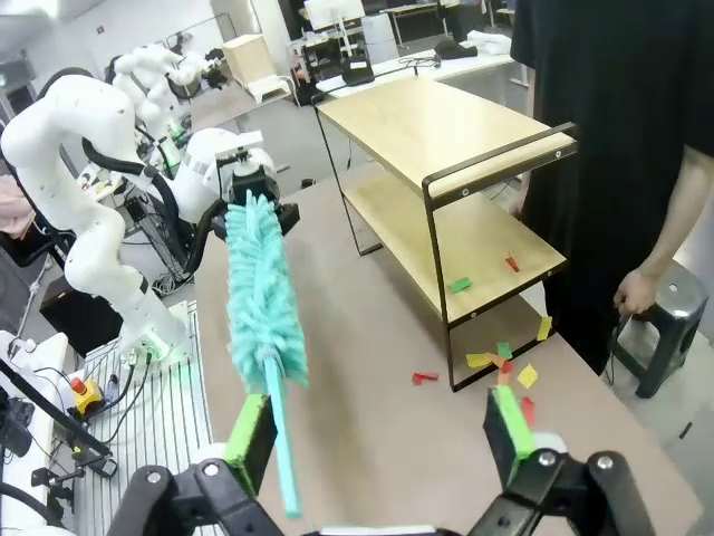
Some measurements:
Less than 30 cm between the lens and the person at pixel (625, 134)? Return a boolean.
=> False
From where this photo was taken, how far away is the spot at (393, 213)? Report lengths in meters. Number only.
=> 0.69
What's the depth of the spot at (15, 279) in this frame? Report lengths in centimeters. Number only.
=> 299
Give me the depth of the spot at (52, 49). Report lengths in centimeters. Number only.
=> 408
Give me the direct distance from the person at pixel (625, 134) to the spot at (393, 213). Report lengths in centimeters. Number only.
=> 43
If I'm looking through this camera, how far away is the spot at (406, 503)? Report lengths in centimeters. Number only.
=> 48
